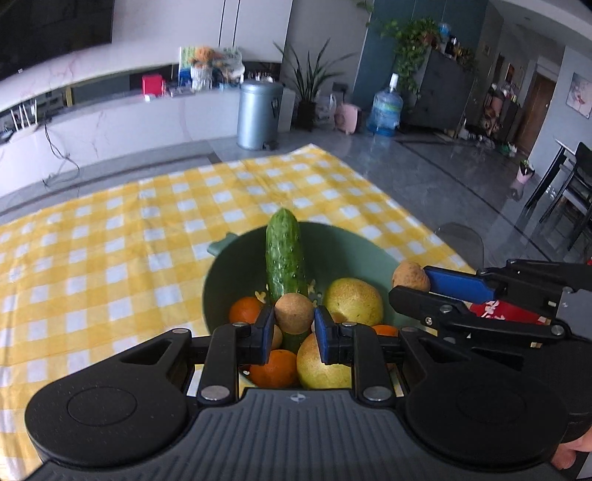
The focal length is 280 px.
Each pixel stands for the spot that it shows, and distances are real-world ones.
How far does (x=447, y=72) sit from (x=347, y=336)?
3.175 meters

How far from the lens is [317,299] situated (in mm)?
318

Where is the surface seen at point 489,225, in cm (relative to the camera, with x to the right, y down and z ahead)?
(122.2, -14.0, 144.5)

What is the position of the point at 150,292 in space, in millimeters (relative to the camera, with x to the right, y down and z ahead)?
(-173, 53, 289)

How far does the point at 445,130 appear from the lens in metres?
2.983

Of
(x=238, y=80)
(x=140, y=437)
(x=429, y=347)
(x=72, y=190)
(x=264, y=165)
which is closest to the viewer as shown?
(x=140, y=437)

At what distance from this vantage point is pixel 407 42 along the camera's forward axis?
6.132 feet

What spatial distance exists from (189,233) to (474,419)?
387 mm

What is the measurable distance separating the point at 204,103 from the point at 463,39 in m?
3.153

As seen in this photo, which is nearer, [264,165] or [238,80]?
[264,165]

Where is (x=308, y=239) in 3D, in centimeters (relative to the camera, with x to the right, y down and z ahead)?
(1.2, -0.9, 30.7)

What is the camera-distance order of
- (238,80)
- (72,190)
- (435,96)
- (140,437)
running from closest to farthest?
(140,437), (72,190), (238,80), (435,96)

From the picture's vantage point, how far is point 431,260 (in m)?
0.411

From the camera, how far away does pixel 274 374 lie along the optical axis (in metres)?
0.196

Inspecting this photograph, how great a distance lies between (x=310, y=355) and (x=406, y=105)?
9.005ft

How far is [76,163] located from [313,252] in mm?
1624

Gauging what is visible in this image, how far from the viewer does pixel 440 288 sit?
167mm

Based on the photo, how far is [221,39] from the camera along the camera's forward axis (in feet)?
4.532

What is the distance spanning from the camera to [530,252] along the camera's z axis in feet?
4.392

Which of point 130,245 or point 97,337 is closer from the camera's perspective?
point 97,337

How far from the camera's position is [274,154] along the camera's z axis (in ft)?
5.102

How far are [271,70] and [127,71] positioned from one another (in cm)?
102.5

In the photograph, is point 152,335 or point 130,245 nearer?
point 152,335
